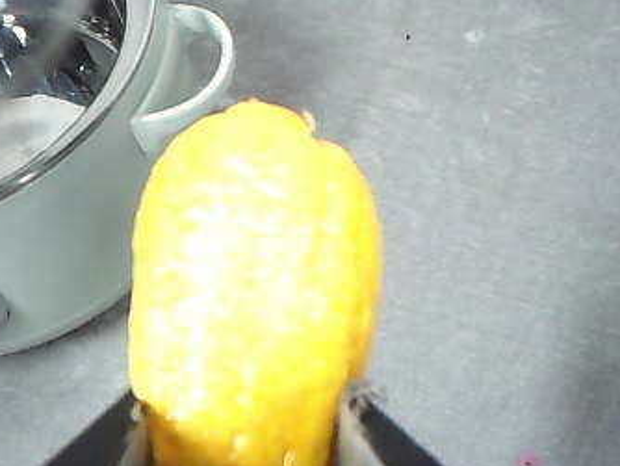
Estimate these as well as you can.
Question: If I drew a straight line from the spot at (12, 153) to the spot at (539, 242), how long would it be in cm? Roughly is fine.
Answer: 29

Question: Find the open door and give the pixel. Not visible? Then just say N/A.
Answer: N/A

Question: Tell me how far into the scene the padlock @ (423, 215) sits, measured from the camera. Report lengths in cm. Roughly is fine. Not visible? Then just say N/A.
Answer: N/A

